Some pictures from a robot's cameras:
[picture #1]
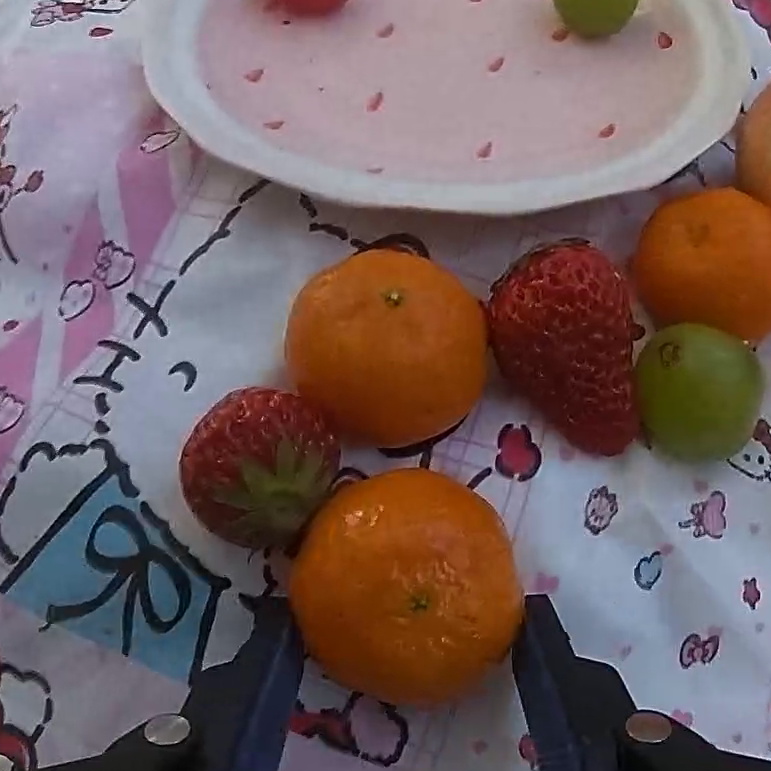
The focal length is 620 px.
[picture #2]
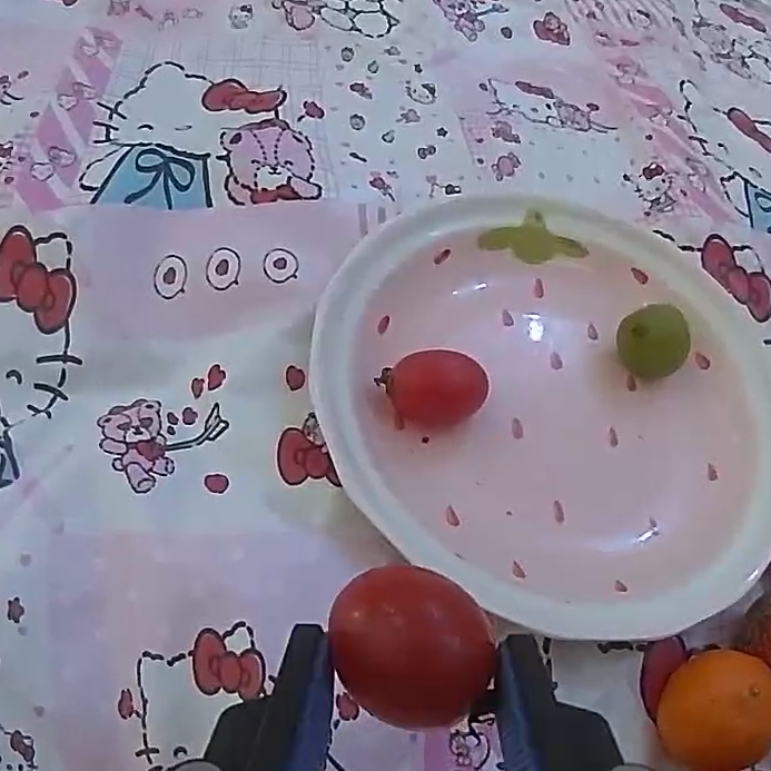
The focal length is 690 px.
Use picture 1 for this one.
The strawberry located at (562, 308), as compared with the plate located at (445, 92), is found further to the right in the image.
